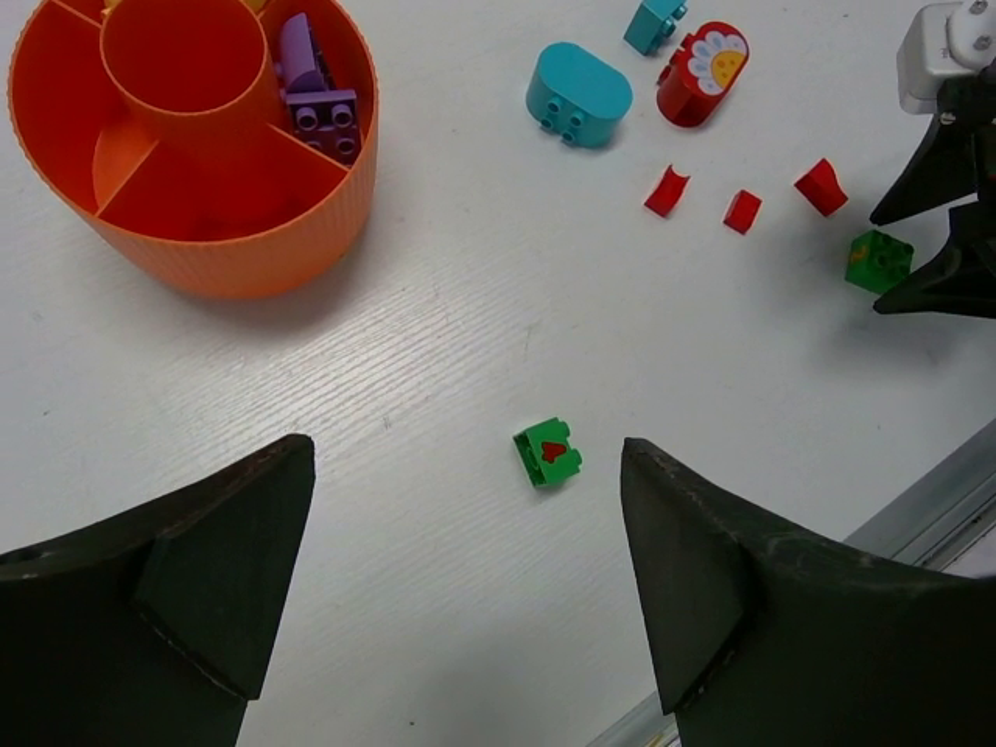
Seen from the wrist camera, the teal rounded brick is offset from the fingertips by six centimetres right.
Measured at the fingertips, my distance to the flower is thirty-five centimetres.
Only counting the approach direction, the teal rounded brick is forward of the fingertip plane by twenty-nine centimetres.
